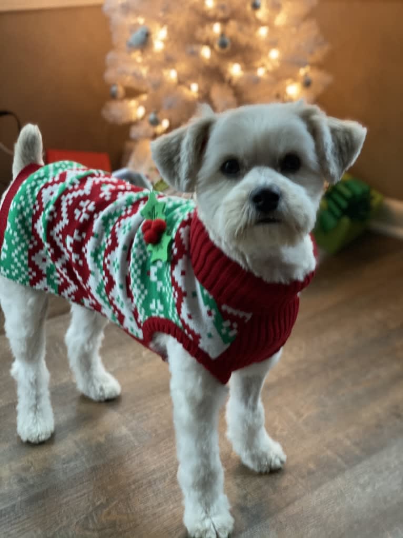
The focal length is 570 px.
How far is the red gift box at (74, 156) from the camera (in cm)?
267.8
